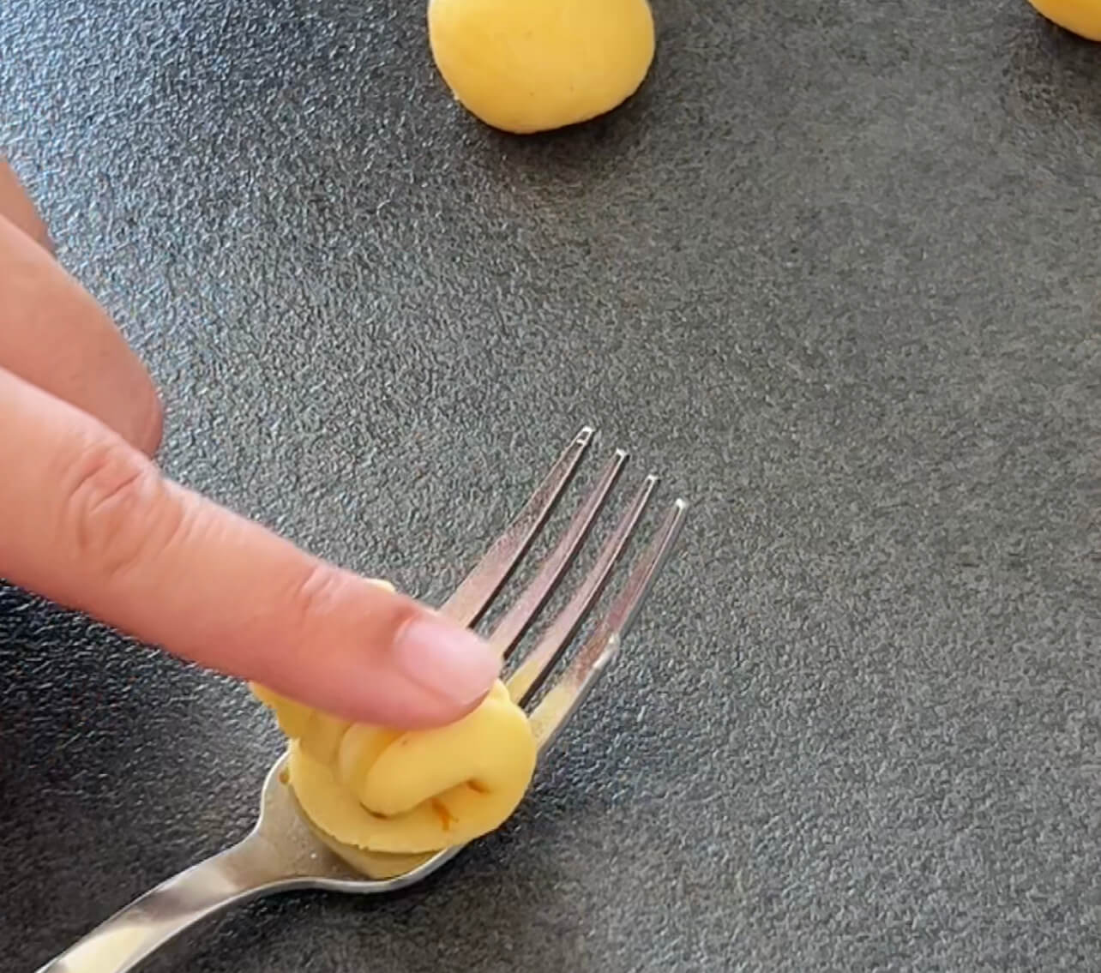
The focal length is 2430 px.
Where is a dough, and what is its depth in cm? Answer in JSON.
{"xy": [406, 775], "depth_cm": 24.8}
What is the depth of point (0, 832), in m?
0.27
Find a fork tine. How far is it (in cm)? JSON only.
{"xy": [605, 636], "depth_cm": 27.2}
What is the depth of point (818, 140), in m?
0.33
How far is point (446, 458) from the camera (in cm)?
29.7
